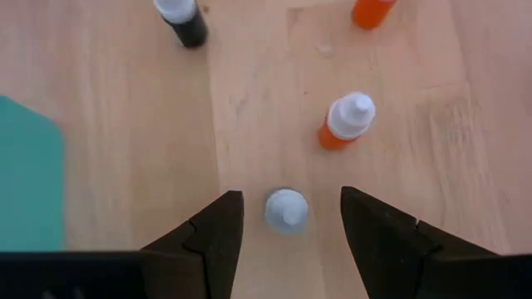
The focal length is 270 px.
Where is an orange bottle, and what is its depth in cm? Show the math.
Pixel: (350, 116)
Endpoints: (330, 105), (358, 136)
Span in pixels = sqrt((358 - 330)^2 + (136 - 105)^2) = 42 px
True span ≈ 1.7 cm
Distance = focal length * true span / span in pixels = 270 * 1.7 / 42 = 10.9 cm
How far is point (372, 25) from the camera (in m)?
0.149
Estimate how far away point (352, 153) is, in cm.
14.0
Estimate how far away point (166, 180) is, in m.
0.140
